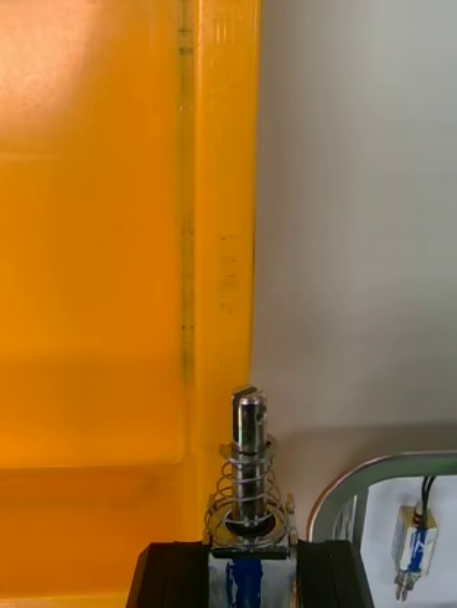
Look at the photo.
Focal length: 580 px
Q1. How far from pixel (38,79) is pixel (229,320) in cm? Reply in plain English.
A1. ~11.2 cm

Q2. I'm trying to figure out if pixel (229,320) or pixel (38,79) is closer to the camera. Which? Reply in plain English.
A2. Pixel (229,320), by the look of it.

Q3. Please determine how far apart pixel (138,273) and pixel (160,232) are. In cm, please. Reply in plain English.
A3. That's roughly 1.9 cm.

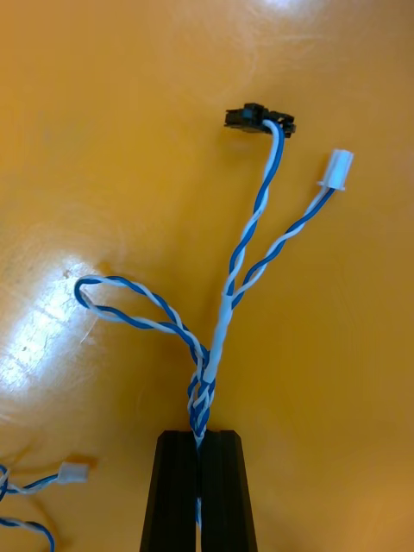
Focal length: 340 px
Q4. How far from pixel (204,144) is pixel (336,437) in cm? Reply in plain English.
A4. ~9.2 cm

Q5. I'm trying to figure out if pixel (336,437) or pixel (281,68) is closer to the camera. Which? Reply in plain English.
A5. Pixel (281,68), by the look of it.

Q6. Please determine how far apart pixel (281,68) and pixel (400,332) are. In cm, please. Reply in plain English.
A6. That's roughly 7.3 cm.

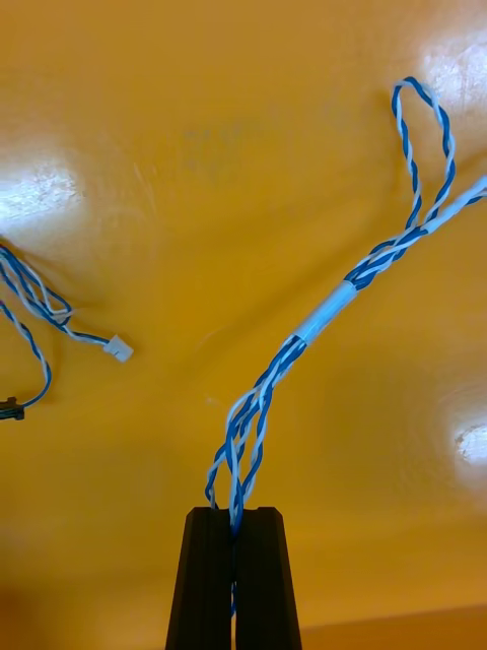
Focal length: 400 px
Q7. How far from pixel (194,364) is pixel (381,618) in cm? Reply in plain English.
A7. ~14.4 cm

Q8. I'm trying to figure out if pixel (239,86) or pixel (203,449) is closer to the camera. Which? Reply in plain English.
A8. Pixel (239,86), by the look of it.

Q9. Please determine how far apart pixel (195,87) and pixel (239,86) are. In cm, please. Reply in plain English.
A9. That's roughly 1.2 cm.

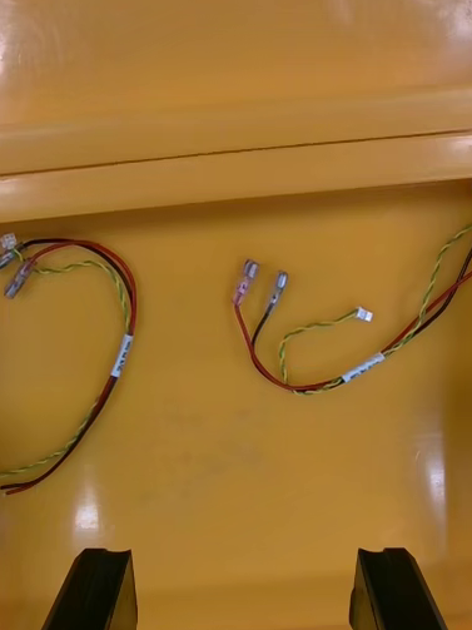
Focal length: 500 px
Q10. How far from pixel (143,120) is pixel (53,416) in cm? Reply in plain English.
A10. ~16.8 cm

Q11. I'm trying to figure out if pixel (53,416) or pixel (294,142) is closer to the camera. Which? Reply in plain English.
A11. Pixel (294,142), by the look of it.

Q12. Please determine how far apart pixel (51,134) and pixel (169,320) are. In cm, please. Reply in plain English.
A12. That's roughly 10.9 cm.

